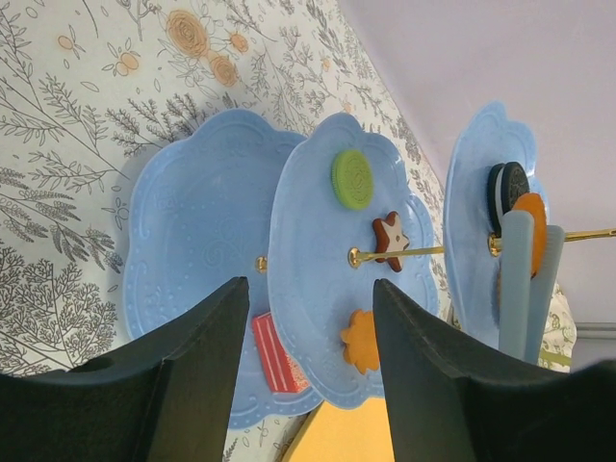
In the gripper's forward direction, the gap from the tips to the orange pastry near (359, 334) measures 4.5 centimeters.
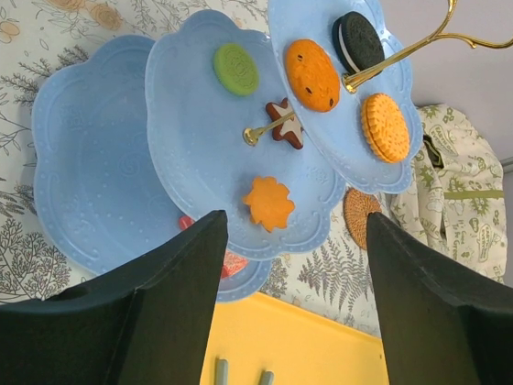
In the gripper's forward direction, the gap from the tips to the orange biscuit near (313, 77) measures 9.9 centimeters.
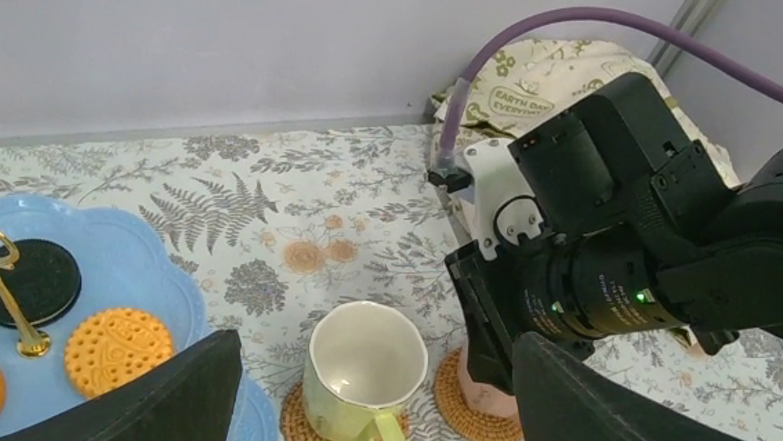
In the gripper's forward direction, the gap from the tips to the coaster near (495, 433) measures 14.3 centimeters.
